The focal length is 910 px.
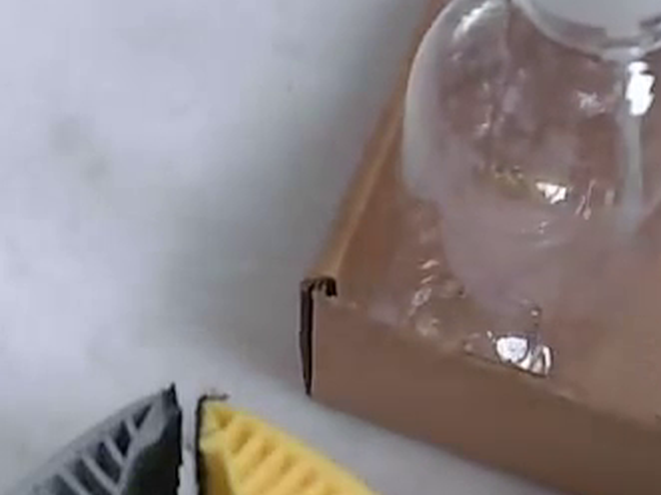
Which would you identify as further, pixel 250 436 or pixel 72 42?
pixel 72 42

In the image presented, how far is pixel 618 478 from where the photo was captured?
0.157 metres

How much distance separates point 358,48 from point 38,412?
10.8 centimetres

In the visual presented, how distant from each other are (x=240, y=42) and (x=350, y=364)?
8.8 centimetres

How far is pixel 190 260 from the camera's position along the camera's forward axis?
18.3 centimetres

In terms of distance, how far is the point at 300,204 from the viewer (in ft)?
0.627

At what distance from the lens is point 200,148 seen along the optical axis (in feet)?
0.638

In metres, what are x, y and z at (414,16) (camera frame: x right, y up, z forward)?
(0.019, 0.054, 0.215)

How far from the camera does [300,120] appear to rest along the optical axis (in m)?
0.200

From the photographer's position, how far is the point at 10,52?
0.656ft

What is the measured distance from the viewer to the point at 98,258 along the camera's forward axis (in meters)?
0.181

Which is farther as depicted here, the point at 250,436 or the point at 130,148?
the point at 130,148

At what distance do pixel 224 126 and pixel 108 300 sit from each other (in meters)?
0.047

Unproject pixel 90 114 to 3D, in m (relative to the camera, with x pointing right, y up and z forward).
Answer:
(-0.053, 0.029, 0.195)

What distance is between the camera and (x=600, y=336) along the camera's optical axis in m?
0.182

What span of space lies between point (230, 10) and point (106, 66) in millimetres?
32

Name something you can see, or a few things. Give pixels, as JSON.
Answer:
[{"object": "upright bottle", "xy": [570, 112]}]

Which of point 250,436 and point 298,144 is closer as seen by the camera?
point 250,436
